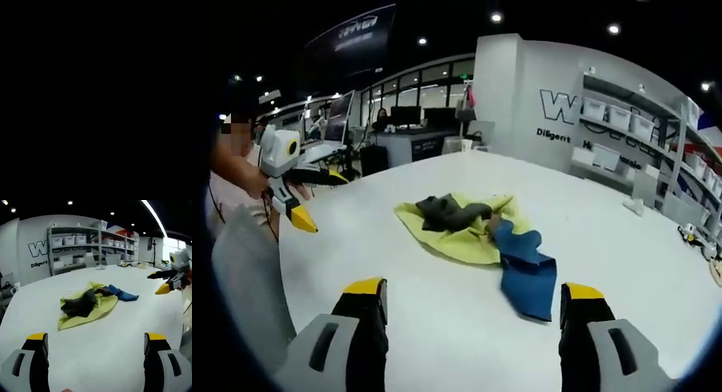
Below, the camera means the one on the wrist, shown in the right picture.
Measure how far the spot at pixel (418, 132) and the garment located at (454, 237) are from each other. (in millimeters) About 2370 millimeters
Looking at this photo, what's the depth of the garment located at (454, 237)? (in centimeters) About 32.6 centimeters
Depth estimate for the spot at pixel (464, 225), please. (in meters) About 0.342 meters
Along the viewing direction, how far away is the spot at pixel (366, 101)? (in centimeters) About 456.0 centimeters
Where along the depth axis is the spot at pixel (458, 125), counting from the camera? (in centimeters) About 274.3 centimeters
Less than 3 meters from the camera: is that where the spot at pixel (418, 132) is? Yes
